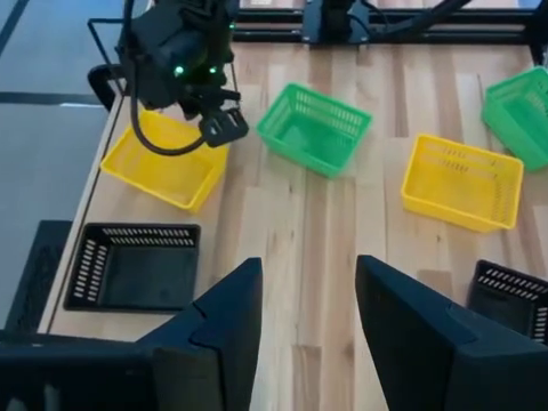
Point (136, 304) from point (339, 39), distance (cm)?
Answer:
58.5 centimetres
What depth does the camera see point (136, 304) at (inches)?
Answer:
19.7 inches
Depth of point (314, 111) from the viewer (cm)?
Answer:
63.2 centimetres
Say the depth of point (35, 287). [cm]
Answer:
82.8 centimetres
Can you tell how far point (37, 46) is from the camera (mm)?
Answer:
2052 millimetres
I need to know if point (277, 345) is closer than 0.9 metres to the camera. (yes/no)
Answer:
yes
